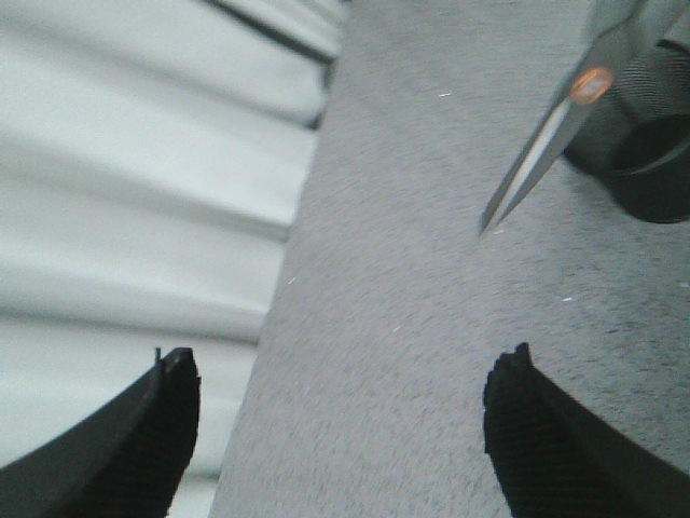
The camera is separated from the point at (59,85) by 18.0 in.
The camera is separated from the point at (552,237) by 16.6 in.
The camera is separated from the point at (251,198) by 24.0 in.
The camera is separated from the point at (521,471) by 3.8 in.
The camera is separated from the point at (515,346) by 16.3 in.
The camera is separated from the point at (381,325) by 20.1 in.
